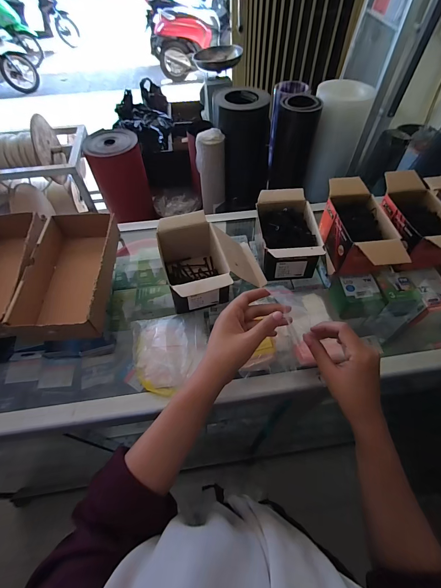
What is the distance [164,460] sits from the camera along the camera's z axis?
30.3 cm

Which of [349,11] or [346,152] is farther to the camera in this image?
[349,11]

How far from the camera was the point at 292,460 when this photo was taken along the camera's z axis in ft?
3.94

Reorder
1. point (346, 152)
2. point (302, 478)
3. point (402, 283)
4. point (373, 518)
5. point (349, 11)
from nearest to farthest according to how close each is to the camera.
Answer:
point (373, 518) → point (402, 283) → point (302, 478) → point (346, 152) → point (349, 11)

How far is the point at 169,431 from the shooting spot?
303 mm

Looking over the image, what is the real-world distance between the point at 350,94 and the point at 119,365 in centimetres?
139.6

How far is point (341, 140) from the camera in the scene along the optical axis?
4.291 feet

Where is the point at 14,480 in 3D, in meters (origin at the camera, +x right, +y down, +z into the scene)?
(-0.894, 0.815, 1.209)

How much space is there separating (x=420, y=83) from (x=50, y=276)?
1.80 m

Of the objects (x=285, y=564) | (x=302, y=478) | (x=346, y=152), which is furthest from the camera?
(x=346, y=152)

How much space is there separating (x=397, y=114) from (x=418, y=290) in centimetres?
145.6

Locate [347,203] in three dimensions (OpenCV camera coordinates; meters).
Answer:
(0.228, -0.161, 0.500)

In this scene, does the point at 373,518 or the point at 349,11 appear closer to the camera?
the point at 373,518

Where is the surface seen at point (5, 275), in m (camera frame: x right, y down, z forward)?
(-0.441, -0.037, 0.576)

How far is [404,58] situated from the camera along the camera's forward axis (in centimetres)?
129.0

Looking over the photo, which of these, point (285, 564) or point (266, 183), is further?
point (266, 183)

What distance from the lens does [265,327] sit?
0.32m

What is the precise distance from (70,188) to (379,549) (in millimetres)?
2106

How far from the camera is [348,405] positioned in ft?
1.01

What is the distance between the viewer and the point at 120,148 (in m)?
1.27

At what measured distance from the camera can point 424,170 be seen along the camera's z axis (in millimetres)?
712

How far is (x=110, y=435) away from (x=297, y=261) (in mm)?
548

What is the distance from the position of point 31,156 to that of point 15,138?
76 millimetres
